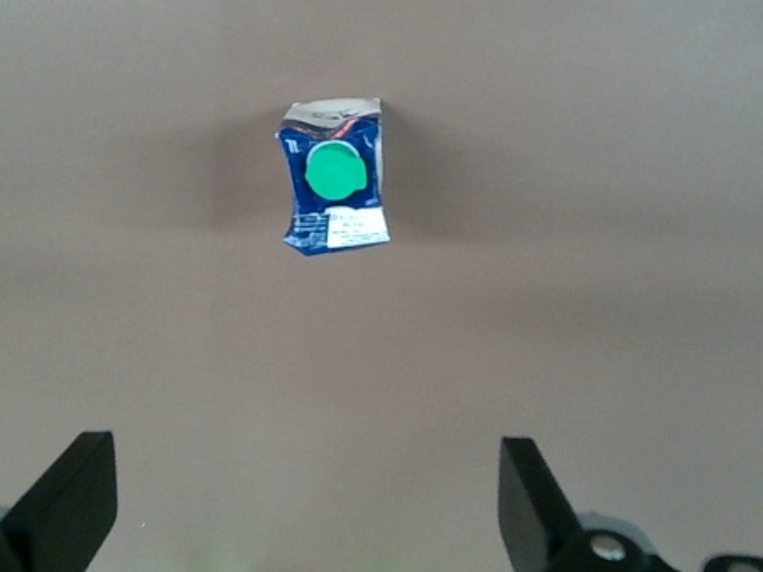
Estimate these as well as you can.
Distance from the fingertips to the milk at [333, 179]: 23 centimetres.
